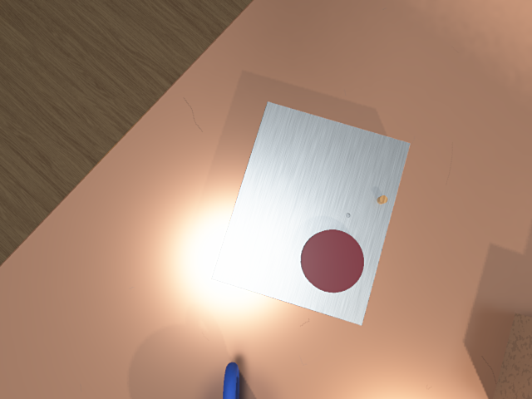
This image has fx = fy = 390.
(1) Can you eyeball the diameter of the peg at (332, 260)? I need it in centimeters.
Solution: 5.1
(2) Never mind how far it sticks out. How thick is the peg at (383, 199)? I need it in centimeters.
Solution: 0.7
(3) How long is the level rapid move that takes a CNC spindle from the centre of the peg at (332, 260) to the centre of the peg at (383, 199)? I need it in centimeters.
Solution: 6.7
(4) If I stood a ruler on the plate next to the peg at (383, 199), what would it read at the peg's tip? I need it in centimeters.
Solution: 0.8
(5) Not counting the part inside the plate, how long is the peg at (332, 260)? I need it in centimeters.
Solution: 1.2
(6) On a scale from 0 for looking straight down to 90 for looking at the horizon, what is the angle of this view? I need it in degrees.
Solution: 7
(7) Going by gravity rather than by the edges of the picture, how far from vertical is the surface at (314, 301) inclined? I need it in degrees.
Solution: 90
